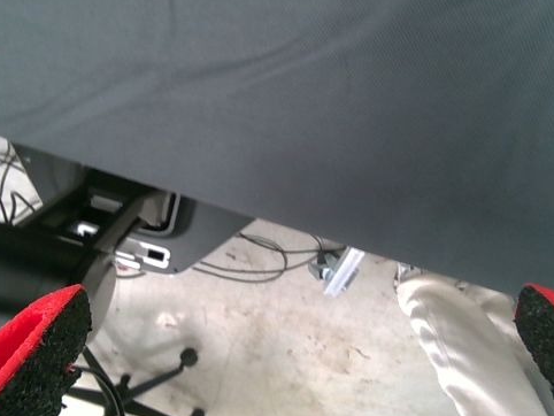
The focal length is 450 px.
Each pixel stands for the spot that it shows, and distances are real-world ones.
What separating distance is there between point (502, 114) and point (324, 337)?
1.56 m

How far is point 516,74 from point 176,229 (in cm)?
86.4

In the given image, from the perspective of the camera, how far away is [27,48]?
189 mm

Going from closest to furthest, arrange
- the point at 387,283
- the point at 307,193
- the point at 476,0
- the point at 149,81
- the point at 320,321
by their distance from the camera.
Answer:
1. the point at 476,0
2. the point at 149,81
3. the point at 307,193
4. the point at 387,283
5. the point at 320,321

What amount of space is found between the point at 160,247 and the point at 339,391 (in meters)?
1.19

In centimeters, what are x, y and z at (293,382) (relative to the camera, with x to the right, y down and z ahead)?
(6.7, 71.3, 183.5)

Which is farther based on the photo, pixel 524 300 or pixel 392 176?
pixel 392 176

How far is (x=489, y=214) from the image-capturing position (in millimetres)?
218

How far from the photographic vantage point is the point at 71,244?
0.53 metres

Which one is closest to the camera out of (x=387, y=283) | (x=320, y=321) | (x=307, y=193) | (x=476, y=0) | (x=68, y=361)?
(x=68, y=361)

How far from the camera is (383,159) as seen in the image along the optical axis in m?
0.21

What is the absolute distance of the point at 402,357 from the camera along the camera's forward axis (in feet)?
5.53

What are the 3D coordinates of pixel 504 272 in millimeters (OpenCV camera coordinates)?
(120, 34, 238)

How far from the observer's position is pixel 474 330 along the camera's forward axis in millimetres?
1004

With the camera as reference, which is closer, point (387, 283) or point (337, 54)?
point (337, 54)

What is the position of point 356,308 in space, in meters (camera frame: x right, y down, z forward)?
(0.275, 0.347, 1.551)

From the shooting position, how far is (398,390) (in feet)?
5.92

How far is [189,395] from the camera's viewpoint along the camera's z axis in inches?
77.11

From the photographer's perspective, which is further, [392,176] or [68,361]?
[392,176]

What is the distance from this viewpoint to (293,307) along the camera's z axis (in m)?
1.58

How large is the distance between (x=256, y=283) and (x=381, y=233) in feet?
4.34

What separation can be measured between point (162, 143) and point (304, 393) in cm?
185.9

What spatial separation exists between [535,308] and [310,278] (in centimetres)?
141.5
